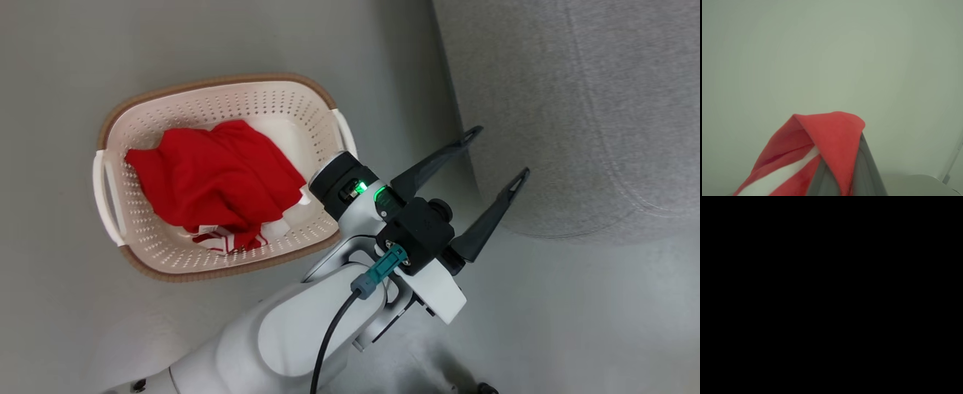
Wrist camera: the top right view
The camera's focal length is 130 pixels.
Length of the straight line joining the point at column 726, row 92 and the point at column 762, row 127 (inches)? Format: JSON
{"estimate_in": 6.3}
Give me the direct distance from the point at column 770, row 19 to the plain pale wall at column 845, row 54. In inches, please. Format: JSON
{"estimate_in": 9.9}
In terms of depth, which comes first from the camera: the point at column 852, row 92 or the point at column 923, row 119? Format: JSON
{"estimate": "point at column 852, row 92"}
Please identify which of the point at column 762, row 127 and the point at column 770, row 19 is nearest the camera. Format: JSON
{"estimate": "point at column 770, row 19"}
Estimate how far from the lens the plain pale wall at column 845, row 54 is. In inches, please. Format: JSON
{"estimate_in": 18.8}
